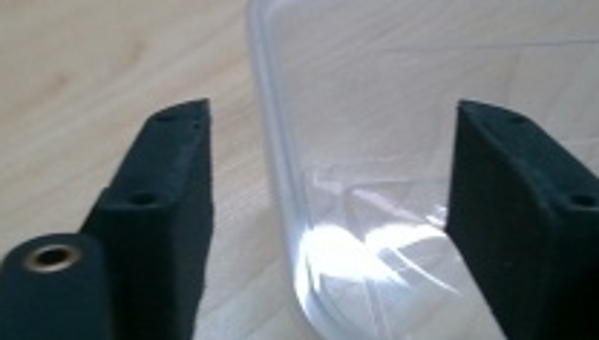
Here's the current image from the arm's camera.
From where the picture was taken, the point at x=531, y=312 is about 8.6 cm away.
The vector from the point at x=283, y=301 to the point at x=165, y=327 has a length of 19.0 cm.
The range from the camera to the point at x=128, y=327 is 7.5 cm.
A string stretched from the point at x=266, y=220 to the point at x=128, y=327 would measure 21.6 cm.
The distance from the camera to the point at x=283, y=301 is 26.2 cm.
